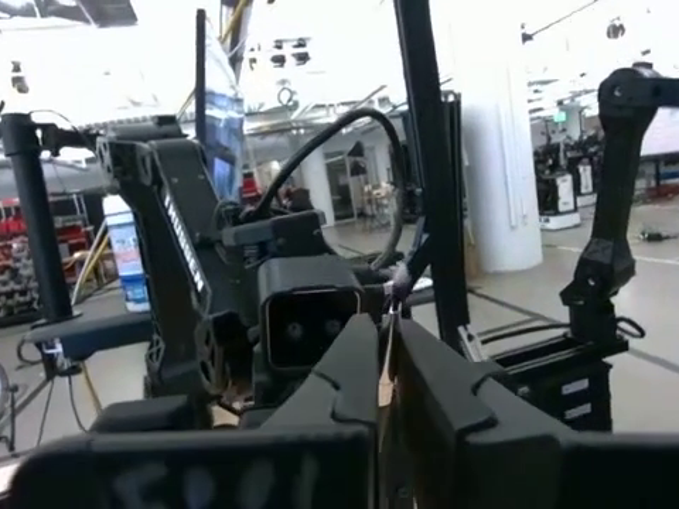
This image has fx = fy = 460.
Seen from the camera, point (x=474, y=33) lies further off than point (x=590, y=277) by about 3.01 m.
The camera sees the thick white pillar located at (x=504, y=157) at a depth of 3.76 m.
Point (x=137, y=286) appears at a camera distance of 0.84 m.
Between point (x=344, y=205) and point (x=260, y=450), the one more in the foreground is point (x=260, y=450).
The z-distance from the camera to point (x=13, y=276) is 4.18 m.
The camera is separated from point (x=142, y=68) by 3.95 m.
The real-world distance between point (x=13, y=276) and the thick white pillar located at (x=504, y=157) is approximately 4.46 m.
